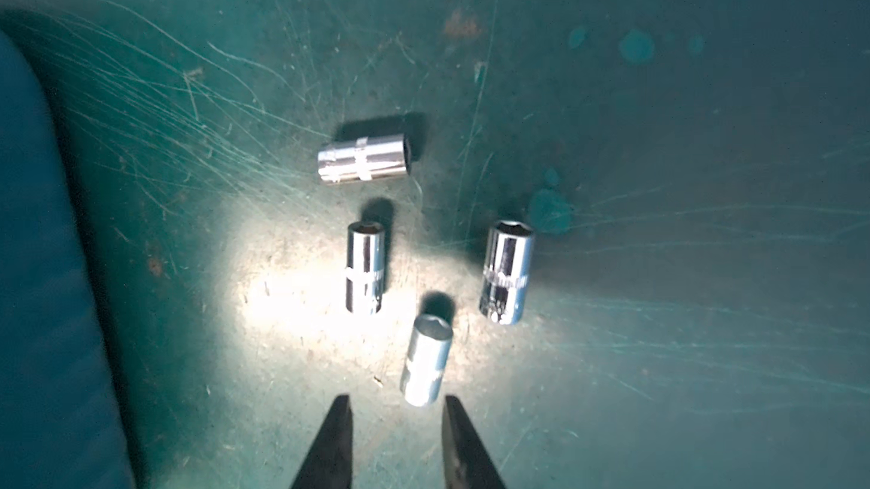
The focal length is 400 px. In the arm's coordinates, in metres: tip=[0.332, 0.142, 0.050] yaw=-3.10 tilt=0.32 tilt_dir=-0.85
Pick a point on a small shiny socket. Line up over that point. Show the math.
Small shiny socket: pixel (429, 346)
Where the gripper would land: (407, 357)
Error right in the image ≈ 0.007 m
Error up in the image ≈ 0.005 m
Image right, in the arm's axes = (cos(yaw), sin(yaw)) = (cos(-3.10), sin(-3.10)) = (-0.999, -0.042)
Image up, in the arm's axes = (-sin(yaw), cos(yaw)) = (0.042, -0.999)
Move = error right × image right + error up × image up = 0.007 × (-0.999, -0.042) + 0.005 × (0.042, -0.999) = (-0.007, -0.005) m
New position = tip + move = (0.332, 0.142) + (-0.007, -0.005) = (0.325, 0.137) m
Distance to move = √((-0.007)² + (-0.005)²) = 0.009 m
Lined up already (within 0.02 m)? 0.009 < 0.02, so yes
